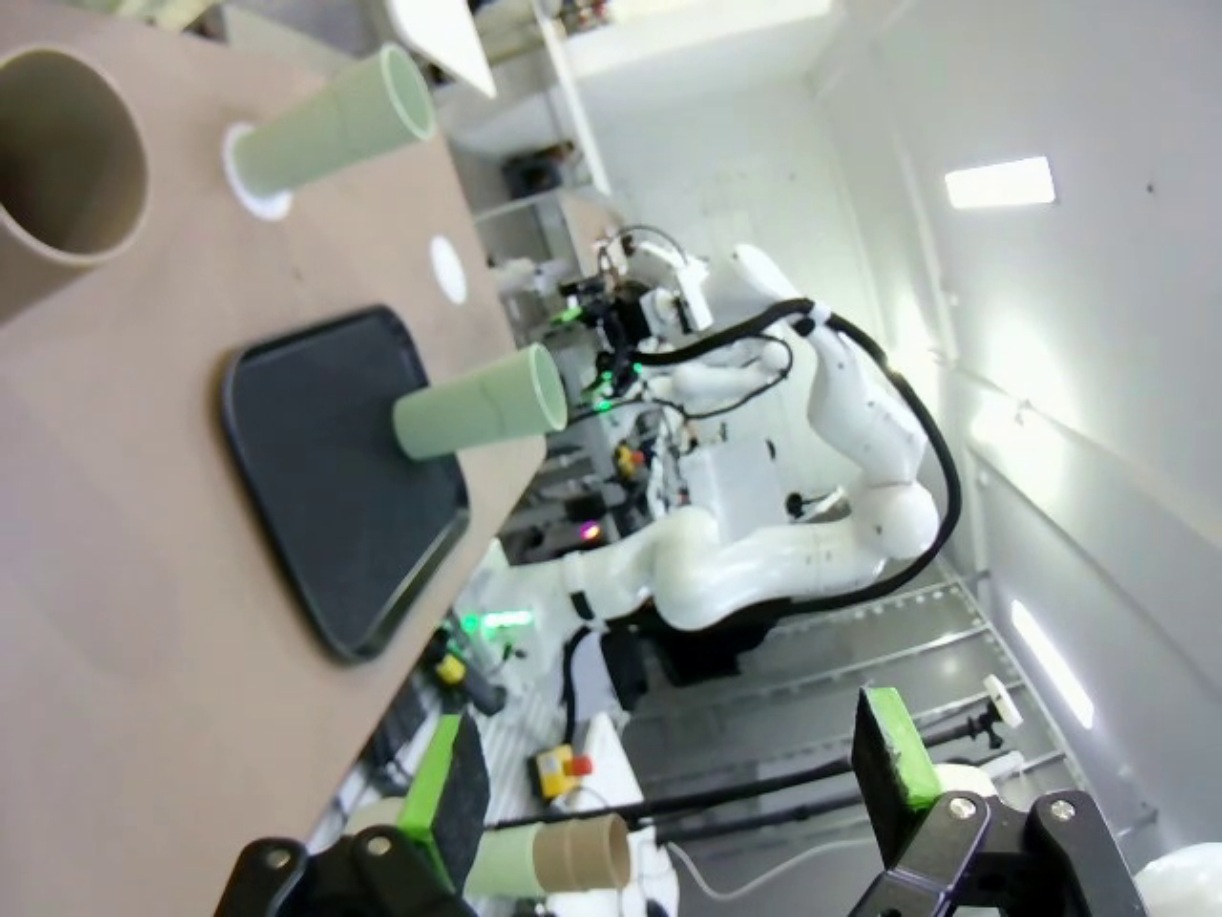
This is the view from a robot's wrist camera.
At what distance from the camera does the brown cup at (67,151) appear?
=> 19.0 cm
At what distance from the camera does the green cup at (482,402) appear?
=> 65.0 cm
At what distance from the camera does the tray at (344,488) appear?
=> 56.9 cm
